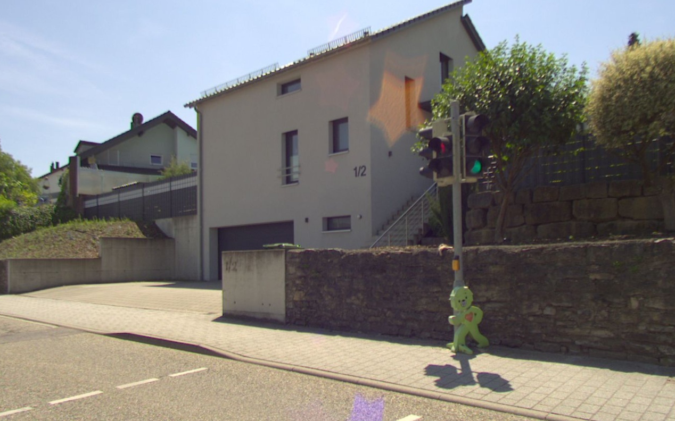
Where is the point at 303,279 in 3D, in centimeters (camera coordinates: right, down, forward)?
(-60, 119, 937)

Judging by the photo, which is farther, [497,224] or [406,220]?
[406,220]

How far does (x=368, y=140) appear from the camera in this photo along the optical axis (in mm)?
16452

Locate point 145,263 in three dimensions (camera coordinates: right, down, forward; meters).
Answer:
(-8.24, 2.23, 22.44)

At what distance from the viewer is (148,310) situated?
42.2ft

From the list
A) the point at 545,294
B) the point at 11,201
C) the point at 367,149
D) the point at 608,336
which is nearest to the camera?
the point at 608,336

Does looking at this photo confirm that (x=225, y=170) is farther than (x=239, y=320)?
Yes

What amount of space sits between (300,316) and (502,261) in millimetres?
3734

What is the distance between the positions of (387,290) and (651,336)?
3.55 m

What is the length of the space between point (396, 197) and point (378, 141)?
1880 millimetres

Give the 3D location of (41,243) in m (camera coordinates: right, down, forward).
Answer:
(-13.01, 1.42, 22.86)

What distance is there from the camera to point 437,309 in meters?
7.67

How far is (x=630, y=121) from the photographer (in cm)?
830

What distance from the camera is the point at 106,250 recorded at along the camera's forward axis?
2122 centimetres

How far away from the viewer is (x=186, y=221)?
23013 millimetres

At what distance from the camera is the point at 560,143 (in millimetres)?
10652

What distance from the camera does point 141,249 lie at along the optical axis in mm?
22355

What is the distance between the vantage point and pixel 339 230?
56.9 ft

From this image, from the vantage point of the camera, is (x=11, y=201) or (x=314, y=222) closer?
(x=314, y=222)

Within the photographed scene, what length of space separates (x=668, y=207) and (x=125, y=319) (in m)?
11.1

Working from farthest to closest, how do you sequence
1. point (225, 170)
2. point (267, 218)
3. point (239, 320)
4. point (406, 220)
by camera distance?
point (225, 170)
point (267, 218)
point (406, 220)
point (239, 320)

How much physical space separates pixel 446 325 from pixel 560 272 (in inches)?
66.7

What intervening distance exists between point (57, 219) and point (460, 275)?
28082 mm
